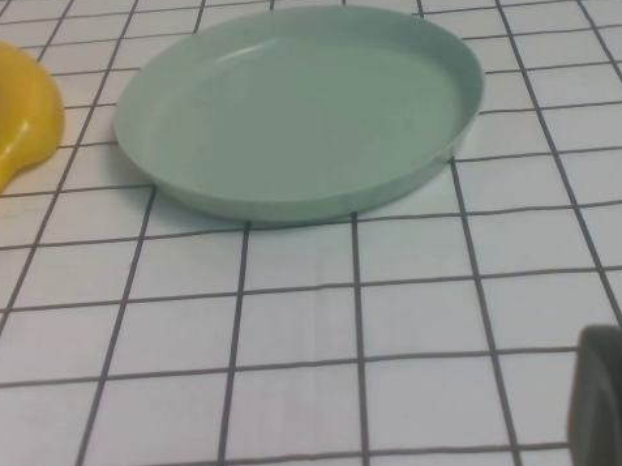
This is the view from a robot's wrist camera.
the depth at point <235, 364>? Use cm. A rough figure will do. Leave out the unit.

29

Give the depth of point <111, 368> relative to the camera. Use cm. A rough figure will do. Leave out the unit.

29

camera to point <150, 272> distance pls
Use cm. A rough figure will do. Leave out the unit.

33

